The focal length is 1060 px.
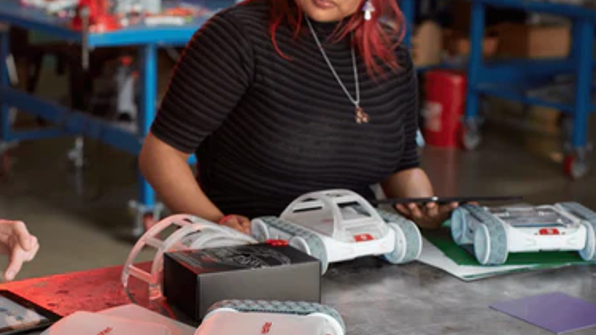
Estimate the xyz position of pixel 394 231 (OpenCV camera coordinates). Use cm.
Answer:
(17, 11, 186)

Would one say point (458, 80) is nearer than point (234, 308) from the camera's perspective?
No

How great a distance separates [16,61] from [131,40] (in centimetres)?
281

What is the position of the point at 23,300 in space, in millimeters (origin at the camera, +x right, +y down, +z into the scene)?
(-428, 208, 1633)

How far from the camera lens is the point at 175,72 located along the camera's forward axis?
2.28m

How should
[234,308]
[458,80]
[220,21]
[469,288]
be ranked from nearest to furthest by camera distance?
1. [234,308]
2. [469,288]
3. [220,21]
4. [458,80]

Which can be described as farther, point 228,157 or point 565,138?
point 565,138

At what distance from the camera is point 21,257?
174 cm

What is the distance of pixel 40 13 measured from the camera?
468cm

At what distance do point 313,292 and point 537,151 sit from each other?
465 cm

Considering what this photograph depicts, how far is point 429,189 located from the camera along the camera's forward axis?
8.16 feet

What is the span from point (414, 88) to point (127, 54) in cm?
298

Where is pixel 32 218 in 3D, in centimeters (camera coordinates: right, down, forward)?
(-114, 22, 451)

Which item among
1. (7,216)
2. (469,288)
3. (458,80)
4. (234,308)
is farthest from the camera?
(458,80)

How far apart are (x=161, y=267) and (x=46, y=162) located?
3999 millimetres

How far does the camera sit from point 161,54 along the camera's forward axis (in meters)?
8.73

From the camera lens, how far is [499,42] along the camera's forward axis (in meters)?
6.85

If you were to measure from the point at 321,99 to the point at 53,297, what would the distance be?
86 centimetres

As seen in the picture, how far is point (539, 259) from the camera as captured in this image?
1.94 m

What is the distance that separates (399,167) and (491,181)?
292 centimetres

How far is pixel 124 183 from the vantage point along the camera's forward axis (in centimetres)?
517

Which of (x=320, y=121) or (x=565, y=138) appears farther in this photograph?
(x=565, y=138)

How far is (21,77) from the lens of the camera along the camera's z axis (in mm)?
6909
